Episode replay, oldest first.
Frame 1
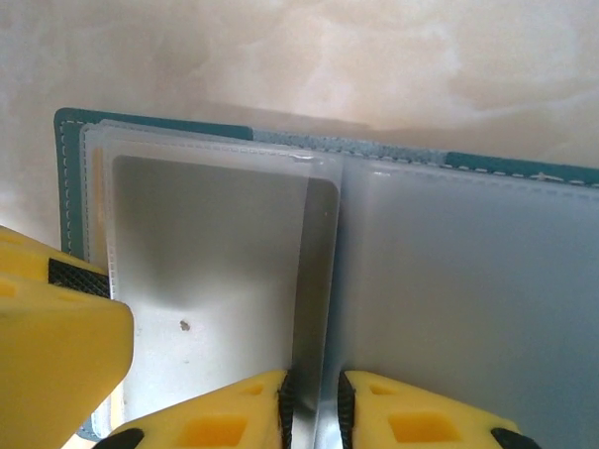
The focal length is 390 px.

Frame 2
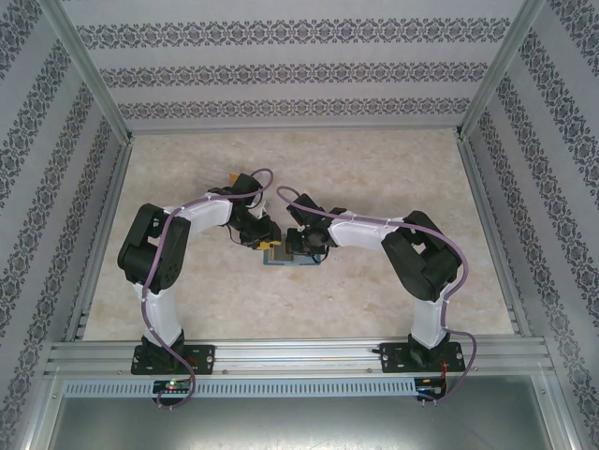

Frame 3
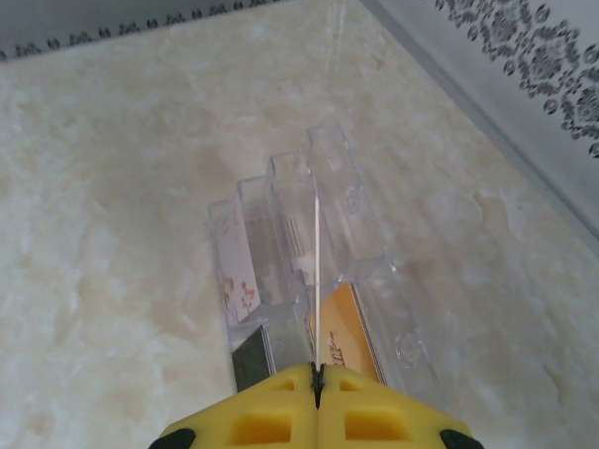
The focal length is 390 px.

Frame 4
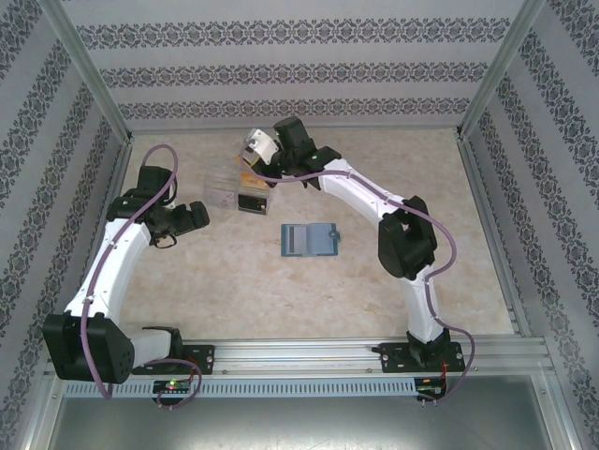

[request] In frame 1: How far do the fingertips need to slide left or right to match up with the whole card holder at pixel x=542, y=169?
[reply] 1.6 inches right.
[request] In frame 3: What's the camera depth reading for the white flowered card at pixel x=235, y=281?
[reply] Around 10.8 inches.
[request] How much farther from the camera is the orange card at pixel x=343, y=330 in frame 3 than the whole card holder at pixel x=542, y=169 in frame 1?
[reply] 5.3 inches.
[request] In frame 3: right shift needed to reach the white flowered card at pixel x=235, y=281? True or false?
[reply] False.
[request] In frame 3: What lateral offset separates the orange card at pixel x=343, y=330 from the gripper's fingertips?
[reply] 0.5 inches right.
